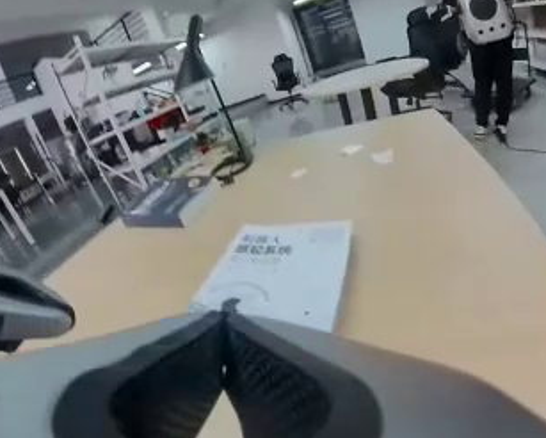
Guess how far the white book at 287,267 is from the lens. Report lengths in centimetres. 36.2 centimetres
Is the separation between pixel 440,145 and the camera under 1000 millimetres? Yep
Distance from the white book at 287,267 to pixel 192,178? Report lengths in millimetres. 475 millimetres
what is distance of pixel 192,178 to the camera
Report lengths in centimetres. 73.1 centimetres
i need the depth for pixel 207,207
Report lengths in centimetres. 66.0 centimetres
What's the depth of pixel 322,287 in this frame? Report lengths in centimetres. 31.6 centimetres
